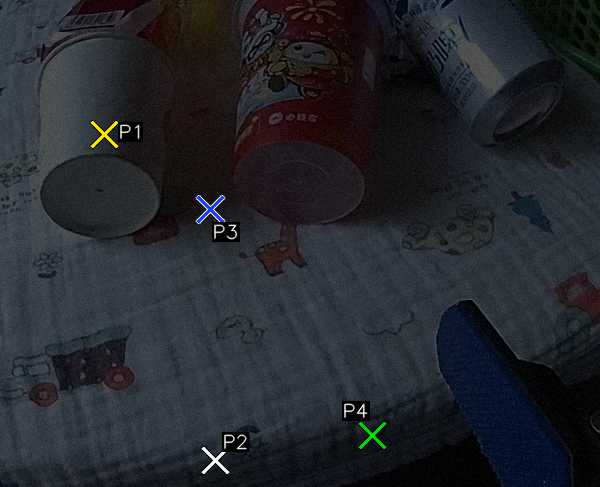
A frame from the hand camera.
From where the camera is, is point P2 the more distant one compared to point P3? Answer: no
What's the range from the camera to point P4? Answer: 8 in
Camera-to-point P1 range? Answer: 8 in
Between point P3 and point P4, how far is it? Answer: 5 in
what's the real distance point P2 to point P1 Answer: 5 in
